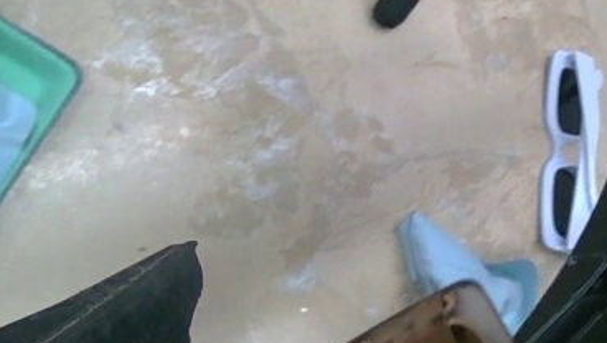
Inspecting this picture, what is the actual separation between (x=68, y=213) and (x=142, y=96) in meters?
0.06

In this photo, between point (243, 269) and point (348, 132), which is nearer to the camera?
point (243, 269)

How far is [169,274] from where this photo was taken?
138 mm

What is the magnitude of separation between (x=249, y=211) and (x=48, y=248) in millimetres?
91

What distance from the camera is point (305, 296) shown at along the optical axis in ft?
1.23

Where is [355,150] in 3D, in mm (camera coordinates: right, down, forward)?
(31, -12, 403)

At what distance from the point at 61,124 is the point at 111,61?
0.122ft

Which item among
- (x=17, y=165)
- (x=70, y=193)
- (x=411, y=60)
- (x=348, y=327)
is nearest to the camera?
(x=17, y=165)

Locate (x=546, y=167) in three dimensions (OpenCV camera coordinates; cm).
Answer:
(16.7, -0.3, 46.9)

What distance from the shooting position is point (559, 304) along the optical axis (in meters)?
0.20

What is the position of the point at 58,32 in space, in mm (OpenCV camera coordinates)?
(-106, -63, 340)

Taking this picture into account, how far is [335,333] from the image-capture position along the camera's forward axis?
380mm

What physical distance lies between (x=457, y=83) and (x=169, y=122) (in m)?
0.19

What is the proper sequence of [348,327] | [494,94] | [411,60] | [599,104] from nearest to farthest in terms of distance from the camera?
1. [348,327]
2. [411,60]
3. [494,94]
4. [599,104]

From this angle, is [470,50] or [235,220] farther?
[470,50]

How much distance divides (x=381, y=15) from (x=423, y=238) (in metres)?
0.13

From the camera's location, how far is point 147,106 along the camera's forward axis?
35.3cm

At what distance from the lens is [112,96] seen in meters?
0.35

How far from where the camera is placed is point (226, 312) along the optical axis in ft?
1.17

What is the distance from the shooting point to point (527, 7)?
0.49 m

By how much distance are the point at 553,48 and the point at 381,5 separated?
0.528 ft

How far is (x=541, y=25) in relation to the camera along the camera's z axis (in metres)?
0.49

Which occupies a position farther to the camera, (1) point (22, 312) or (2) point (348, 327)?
(2) point (348, 327)
